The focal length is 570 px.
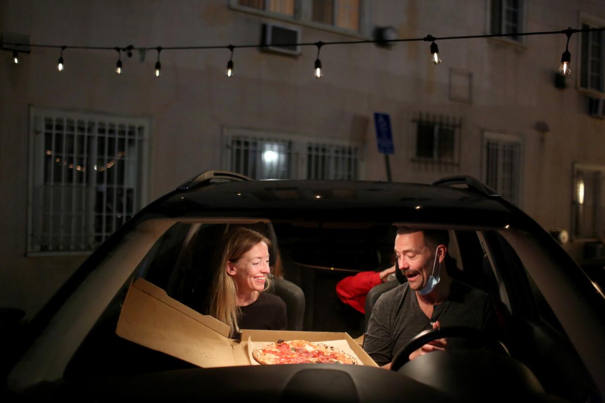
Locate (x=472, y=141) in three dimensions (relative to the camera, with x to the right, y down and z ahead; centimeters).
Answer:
(334, -117, 1123)

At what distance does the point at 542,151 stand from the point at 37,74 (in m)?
10.2

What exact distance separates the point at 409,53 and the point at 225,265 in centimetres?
868

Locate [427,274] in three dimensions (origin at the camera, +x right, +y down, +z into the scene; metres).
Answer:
(0.47, 0.28, 2.17)

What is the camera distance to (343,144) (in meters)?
9.47

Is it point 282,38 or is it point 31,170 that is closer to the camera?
point 31,170

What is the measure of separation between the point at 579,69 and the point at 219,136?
9.17 meters

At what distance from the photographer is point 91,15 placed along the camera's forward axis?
726 centimetres

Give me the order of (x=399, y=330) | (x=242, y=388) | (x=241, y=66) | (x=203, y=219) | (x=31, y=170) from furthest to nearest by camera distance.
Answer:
(x=241, y=66)
(x=31, y=170)
(x=399, y=330)
(x=203, y=219)
(x=242, y=388)

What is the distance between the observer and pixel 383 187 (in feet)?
6.26

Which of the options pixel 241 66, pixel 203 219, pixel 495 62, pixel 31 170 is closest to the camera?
pixel 203 219

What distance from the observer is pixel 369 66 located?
9.72 m

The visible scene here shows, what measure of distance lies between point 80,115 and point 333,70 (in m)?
4.07

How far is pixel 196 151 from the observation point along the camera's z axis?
8044 mm

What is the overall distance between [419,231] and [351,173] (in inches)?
297

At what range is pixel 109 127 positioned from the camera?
291 inches

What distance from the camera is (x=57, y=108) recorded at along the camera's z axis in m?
7.01

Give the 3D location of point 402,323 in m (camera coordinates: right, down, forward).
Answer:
(0.40, 0.49, 2.30)

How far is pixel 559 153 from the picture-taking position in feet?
42.6

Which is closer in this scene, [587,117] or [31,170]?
[31,170]

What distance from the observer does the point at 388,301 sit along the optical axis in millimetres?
2380

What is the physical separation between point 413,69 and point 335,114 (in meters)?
1.97

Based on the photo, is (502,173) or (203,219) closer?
(203,219)
